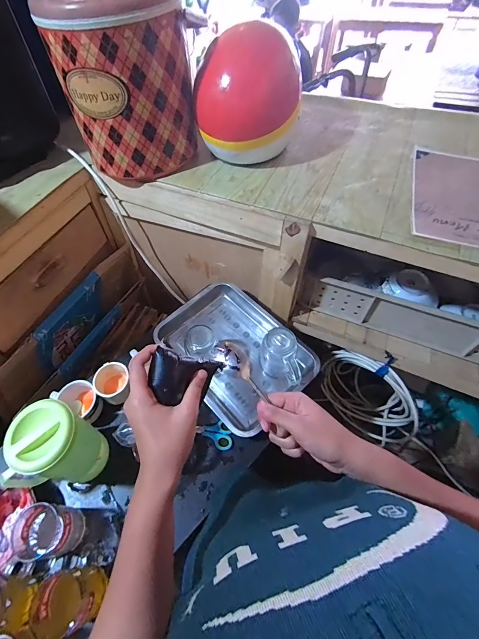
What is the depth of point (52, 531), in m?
0.50
